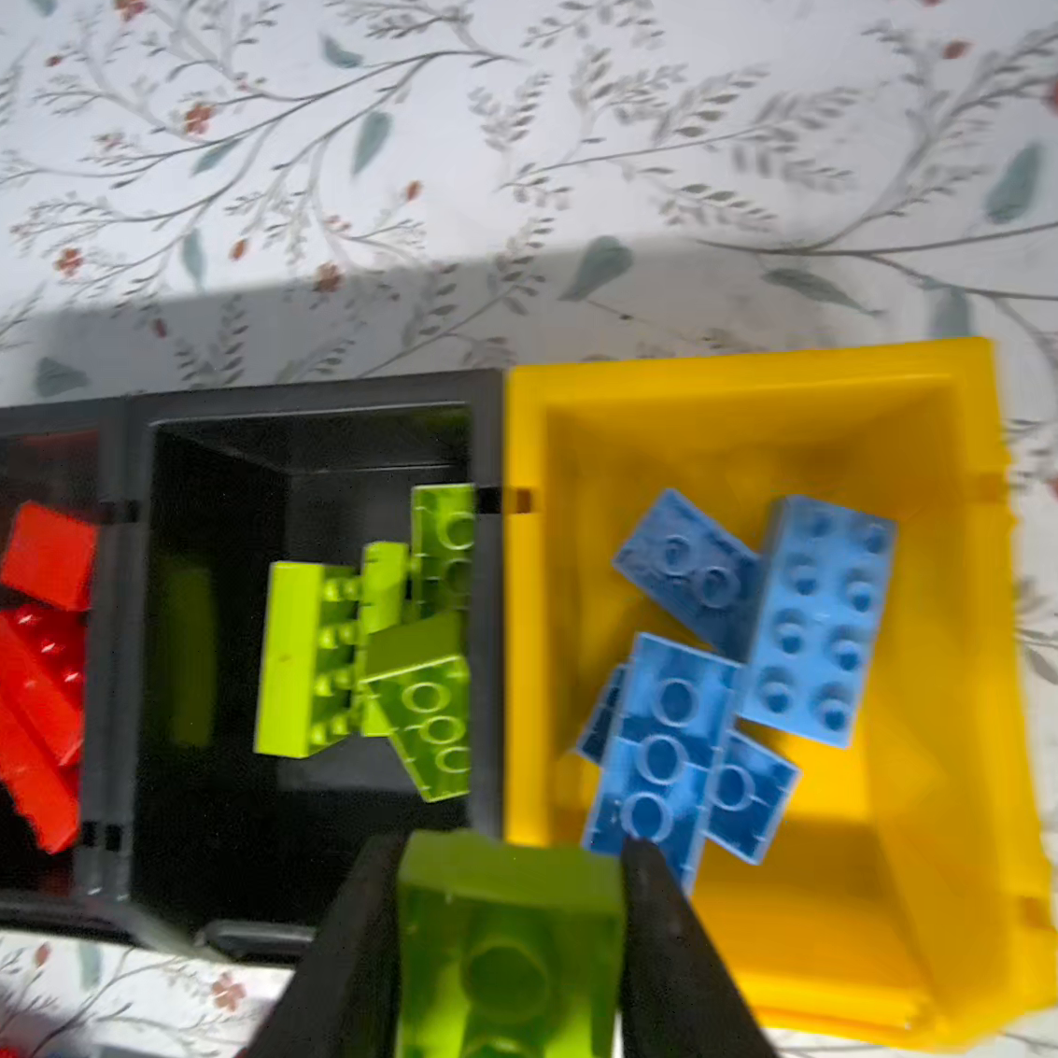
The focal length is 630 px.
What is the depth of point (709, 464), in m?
0.23
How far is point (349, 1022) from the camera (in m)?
0.07
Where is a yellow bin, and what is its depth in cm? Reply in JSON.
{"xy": [885, 936], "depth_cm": 19.2}
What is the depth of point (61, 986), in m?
0.27
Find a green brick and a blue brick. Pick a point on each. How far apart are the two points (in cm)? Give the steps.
Green brick: at (512, 920), depth ~ 7.5 cm
Blue brick: at (817, 616), depth ~ 18.2 cm
Difference across the image ~ 9.0 cm
Depth difference = 18.2 - 7.5 = 10.7 cm
Straight-line distance = sqrt(difference across the image**2 + depth difference**2) = sqrt(9.0**2 + 10.7**2) = 14.0 cm
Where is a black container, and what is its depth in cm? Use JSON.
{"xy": [275, 472], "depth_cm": 25.5}
